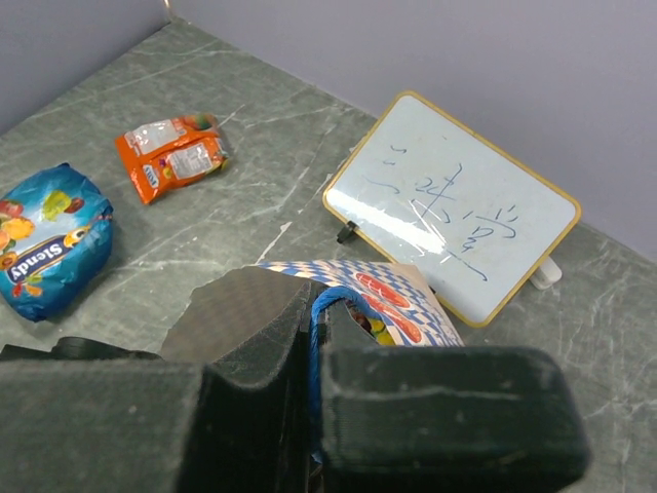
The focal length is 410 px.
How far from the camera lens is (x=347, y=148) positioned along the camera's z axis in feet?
2.320

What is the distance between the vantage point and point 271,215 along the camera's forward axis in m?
0.633

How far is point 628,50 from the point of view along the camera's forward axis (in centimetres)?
45.5

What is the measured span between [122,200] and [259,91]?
319mm

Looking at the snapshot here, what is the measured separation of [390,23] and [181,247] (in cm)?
45.7

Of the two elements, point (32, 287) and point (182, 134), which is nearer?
point (32, 287)

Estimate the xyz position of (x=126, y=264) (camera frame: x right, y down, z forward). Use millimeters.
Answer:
(-302, 30, 578)

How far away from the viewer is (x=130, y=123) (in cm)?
70.6

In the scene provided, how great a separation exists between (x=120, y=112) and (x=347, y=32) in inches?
16.71

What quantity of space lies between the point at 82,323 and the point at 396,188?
46.7cm

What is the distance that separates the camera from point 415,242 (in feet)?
1.862

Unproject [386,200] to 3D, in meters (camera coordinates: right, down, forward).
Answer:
(0.073, -0.062, 0.584)

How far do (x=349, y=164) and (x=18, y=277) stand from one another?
459 mm

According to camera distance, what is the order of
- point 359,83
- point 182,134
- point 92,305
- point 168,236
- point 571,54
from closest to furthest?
point 571,54 → point 92,305 → point 168,236 → point 182,134 → point 359,83

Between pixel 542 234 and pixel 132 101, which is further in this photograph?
pixel 132 101

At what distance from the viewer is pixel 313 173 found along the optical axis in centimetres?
67.7

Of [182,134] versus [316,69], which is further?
[316,69]

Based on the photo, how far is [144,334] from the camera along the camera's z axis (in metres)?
0.533

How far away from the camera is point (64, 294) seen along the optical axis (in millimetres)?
518

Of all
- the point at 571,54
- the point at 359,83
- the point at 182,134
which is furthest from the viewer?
the point at 359,83

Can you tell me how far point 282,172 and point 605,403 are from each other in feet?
1.876

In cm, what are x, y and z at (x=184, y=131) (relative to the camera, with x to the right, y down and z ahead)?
(-24.8, -18.2, 65.5)

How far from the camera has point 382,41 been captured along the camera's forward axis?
629 millimetres
